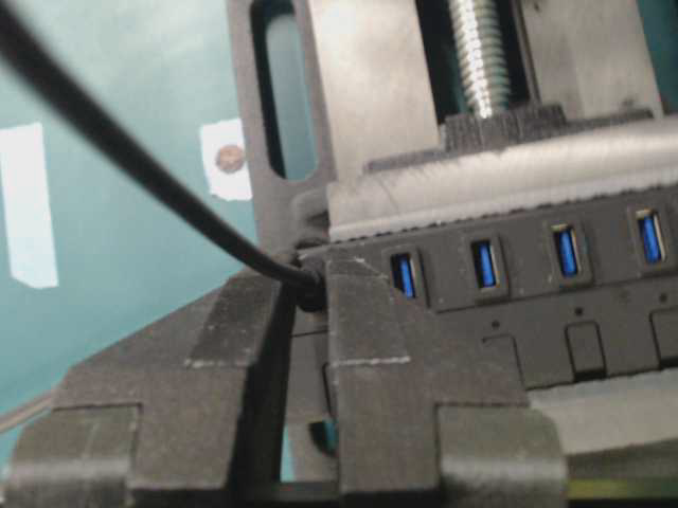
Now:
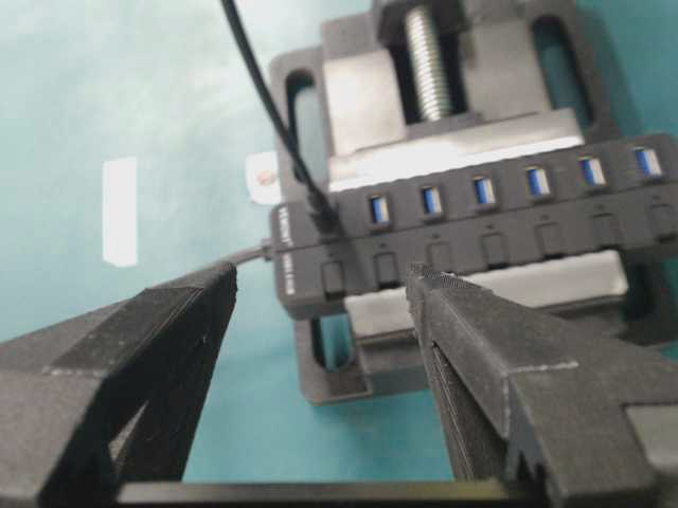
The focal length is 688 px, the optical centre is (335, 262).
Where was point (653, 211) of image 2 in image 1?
out of view
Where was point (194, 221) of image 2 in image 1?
[132, 224]
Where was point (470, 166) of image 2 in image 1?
[546, 207]
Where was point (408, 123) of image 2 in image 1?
[435, 88]
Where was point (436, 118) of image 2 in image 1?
[489, 109]
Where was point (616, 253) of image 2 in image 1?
out of view
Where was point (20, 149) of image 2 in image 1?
out of view
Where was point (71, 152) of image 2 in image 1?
out of view
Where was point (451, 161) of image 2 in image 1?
[517, 196]
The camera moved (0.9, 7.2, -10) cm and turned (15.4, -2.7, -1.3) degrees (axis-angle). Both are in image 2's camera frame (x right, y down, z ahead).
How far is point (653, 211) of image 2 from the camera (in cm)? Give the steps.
Same point in image 1: out of view, so can't triangulate
Depth by eye ≈ 25.4 cm
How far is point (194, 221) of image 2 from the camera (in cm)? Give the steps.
Same point in image 1: (132, 224)
Lens distortion: small
Without the rotation = (132, 224) rotated by (-15.4, 2.7, 1.3) degrees = (162, 406)
Shift in y = 406 - 221 = 185 px
Pixels from centre = 406 - 262 = 144 px
Depth = (focal length * move down - pixels from centre * move ahead) / shift = (688 * 7.2 - 144 * (-10)) / 185 = (4953.6 - (-1440)) / 185 = 6393.6 / 185 = 34.6 cm
